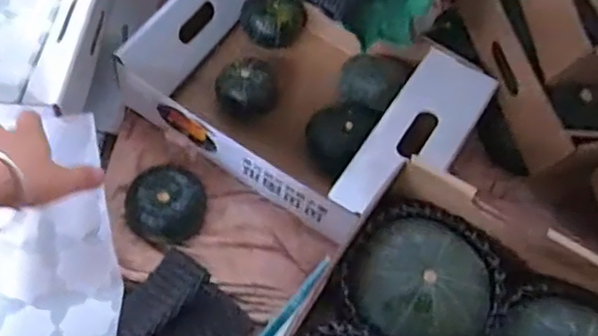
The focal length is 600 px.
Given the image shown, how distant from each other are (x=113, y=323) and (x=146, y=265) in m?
0.07

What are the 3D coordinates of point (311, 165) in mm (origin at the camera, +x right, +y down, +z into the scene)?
(14, -3, 733)

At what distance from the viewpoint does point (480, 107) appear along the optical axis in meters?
0.71

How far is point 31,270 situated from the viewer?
611 millimetres

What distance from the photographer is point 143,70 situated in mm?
700

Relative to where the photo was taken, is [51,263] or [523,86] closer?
[51,263]

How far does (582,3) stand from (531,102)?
114 millimetres

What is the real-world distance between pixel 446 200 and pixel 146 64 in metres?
0.40

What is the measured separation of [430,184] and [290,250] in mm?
239

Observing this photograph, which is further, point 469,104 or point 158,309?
point 469,104

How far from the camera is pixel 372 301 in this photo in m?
0.45

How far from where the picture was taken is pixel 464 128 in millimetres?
697

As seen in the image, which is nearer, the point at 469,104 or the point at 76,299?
the point at 76,299

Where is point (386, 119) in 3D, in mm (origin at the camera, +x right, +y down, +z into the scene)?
(97, -54, 698)

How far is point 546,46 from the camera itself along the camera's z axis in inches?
26.72

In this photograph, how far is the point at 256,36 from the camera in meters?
0.78

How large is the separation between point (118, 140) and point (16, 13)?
0.19 m

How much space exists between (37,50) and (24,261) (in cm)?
24.1

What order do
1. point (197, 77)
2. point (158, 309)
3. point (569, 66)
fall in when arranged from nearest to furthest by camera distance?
point (158, 309) → point (569, 66) → point (197, 77)

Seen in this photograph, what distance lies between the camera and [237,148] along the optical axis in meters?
0.67

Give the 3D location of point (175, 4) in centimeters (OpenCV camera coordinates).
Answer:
(-15.3, -20.1, 72.3)

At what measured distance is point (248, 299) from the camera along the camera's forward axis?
25.38 inches

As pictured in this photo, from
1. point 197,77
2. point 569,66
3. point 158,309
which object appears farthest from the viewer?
point 197,77
